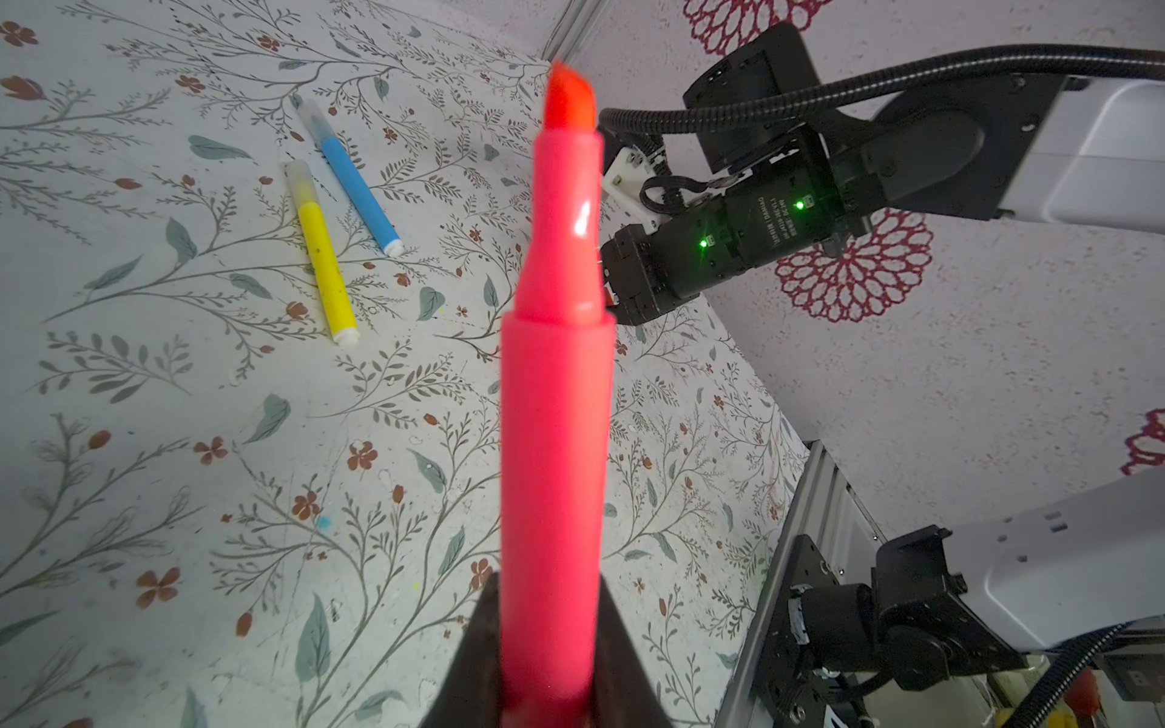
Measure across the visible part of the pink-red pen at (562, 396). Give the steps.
True span ~ 1.5 cm
Endpoints: (501, 396), (610, 396)
Apparent span = 610 - 501 = 109 px
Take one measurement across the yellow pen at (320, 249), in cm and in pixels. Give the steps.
True span ~ 13.3 cm
Endpoints: (293, 161), (349, 345)
Apparent span = sqrt((349 - 293)**2 + (345 - 161)**2) = 192 px
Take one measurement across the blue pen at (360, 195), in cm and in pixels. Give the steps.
True span ~ 14.8 cm
Endpoints: (301, 98), (397, 254)
Apparent span = sqrt((397 - 301)**2 + (254 - 98)**2) = 183 px
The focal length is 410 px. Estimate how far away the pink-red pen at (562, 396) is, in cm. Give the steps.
Depth = focal length * true span / apparent span = 410 * 1.5 / 109 = 5.6 cm
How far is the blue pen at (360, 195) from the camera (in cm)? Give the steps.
Depth = focal length * true span / apparent span = 410 * 14.8 / 183 = 33.2 cm
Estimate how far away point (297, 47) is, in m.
0.354
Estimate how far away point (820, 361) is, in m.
0.600
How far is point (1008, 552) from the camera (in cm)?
27.3
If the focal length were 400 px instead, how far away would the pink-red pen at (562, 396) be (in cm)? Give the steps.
Depth = focal length * true span / apparent span = 400 * 1.5 / 109 = 5.5 cm
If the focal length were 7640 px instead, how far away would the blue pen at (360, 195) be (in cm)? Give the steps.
Depth = focal length * true span / apparent span = 7640 * 14.8 / 183 = 617.9 cm
